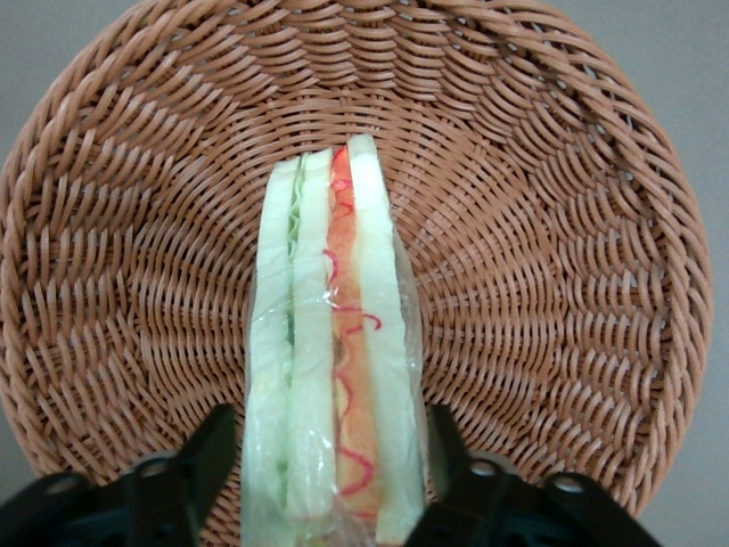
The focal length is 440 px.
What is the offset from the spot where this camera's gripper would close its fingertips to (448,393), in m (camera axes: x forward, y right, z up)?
(0.060, 0.053, -0.005)

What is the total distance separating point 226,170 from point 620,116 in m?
0.165

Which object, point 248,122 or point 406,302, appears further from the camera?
point 248,122

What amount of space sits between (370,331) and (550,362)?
0.411 feet

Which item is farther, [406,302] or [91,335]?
[91,335]

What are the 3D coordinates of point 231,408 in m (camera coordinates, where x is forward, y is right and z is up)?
(0.153, -0.047, -0.045)

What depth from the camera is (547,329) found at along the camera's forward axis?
0.217 m

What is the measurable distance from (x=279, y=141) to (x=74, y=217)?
9.5 cm

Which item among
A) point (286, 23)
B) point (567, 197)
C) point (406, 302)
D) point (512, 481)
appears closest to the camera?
point (512, 481)

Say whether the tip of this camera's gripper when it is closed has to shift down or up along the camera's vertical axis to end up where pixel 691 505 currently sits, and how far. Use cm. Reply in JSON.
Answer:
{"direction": "down", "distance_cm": 7.4}

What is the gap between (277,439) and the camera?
12.2 cm

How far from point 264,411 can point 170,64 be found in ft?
0.447

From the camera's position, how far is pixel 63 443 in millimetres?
198

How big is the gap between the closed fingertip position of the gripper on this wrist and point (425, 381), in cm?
7.2

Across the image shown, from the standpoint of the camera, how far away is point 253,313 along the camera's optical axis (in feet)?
0.486

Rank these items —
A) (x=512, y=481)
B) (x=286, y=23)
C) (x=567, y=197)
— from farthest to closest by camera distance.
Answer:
1. (x=567, y=197)
2. (x=286, y=23)
3. (x=512, y=481)

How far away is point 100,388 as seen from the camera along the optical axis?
214mm

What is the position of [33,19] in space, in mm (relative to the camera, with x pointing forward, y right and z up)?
(210, -158, 123)

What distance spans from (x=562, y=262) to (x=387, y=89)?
0.115 metres

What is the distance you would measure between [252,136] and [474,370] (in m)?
0.155

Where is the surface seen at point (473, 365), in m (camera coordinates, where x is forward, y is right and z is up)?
(0.219, 0.052, -0.043)

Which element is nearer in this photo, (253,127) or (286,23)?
(286,23)

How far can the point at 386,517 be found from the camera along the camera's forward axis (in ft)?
0.374

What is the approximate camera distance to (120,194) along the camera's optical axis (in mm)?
199

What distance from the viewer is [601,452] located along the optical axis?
0.646ft

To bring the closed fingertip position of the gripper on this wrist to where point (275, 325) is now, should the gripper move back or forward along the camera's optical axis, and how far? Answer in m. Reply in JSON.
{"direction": "back", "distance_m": 0.021}

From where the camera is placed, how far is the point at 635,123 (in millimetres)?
159
